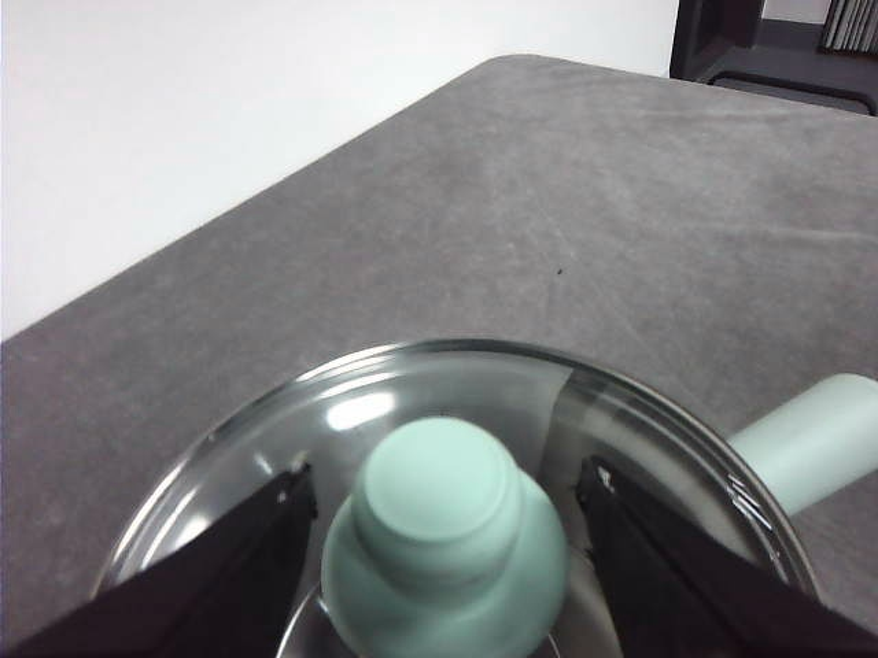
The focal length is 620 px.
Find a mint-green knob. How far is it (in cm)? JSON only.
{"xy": [445, 542], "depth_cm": 10.0}
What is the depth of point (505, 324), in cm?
42.2
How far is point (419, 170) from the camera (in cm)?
59.4
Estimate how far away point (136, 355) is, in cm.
42.2
